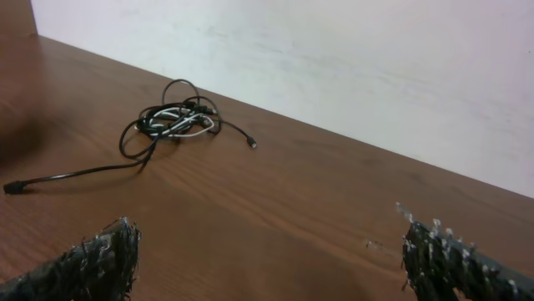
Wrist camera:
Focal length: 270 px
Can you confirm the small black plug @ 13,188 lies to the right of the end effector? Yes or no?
No.

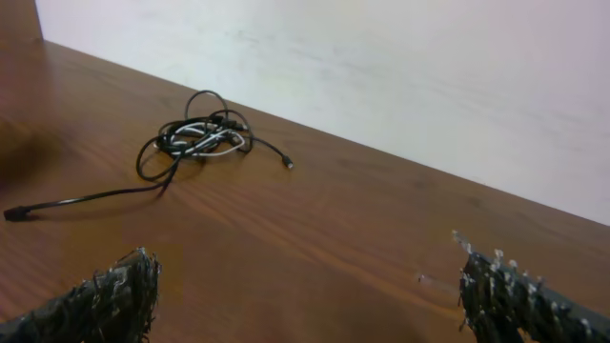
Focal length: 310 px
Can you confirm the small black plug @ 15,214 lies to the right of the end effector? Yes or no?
No.

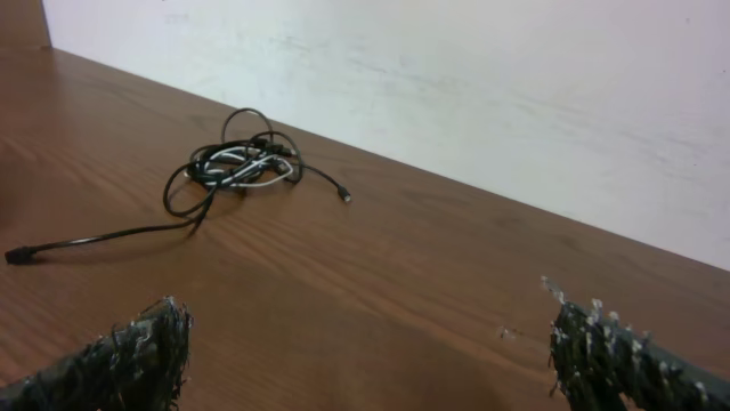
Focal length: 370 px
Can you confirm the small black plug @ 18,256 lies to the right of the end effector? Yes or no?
No.

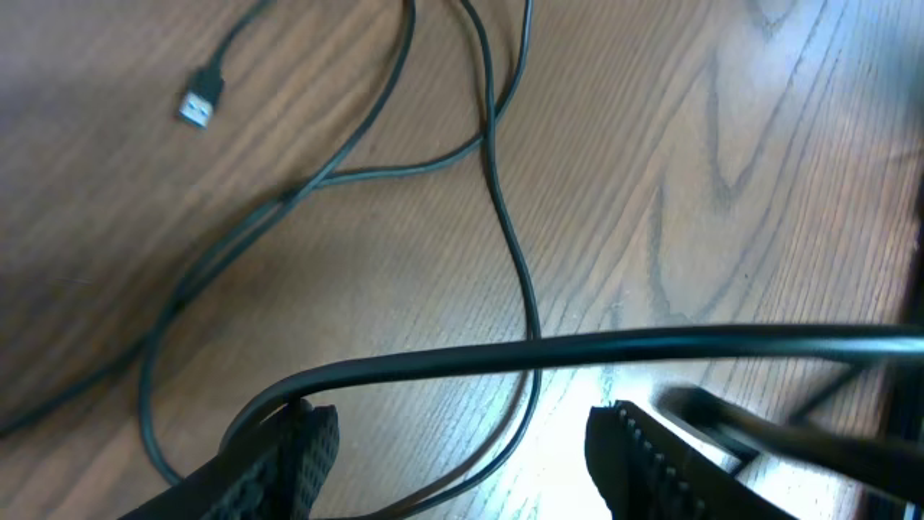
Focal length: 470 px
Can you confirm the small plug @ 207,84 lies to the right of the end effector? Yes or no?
No.

